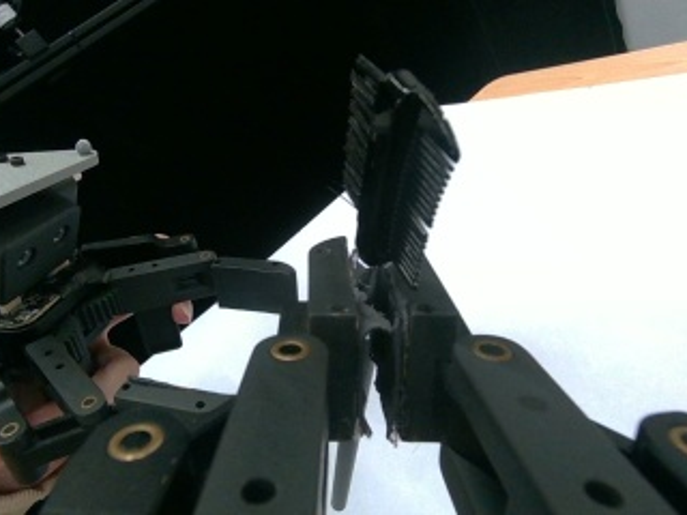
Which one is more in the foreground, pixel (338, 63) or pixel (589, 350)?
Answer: Pixel (589, 350)
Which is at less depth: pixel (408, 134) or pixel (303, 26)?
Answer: Pixel (408, 134)
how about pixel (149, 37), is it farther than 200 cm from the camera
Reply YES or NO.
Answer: NO
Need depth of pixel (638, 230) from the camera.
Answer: Around 27.4 cm
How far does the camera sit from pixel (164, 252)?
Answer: Around 22.3 cm
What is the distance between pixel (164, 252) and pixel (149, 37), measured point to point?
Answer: Around 97.2 cm
